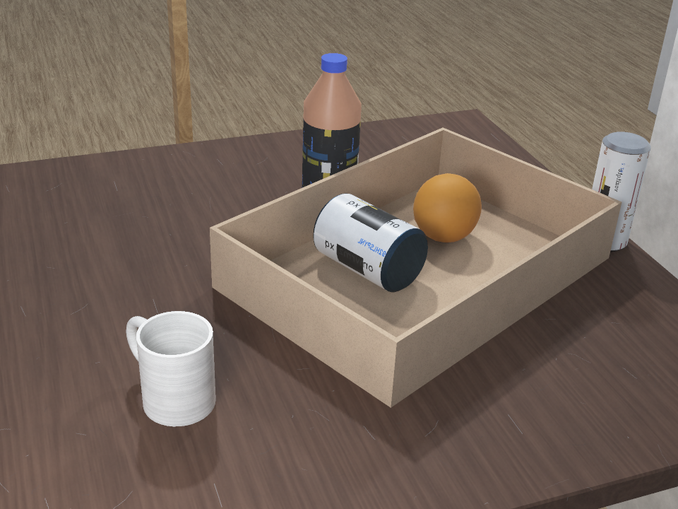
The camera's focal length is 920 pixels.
Estimate depth: the surface at (278,240).
Roughly 102.9 centimeters.
Which is further off, the bottle located at (330,123) or the surface at (431,54)?
The surface at (431,54).
What distance separates the can located at (622,177) from the camera?
Roughly 102.6 centimeters.
From the camera's viewpoint, is the surface at (429,360) closer in than the surface at (337,37)? Answer yes or no.
Yes.
Calculate the distance from the surface at (364,146) to the surface at (337,37).
Roughly 314.2 centimeters.
What's the depth to the mug located at (174,377)?
Roughly 77.7 centimeters.
Measure the straight-line distance from the bottle located at (330,123) to the can located at (622,177).
Roughly 33.6 centimeters.
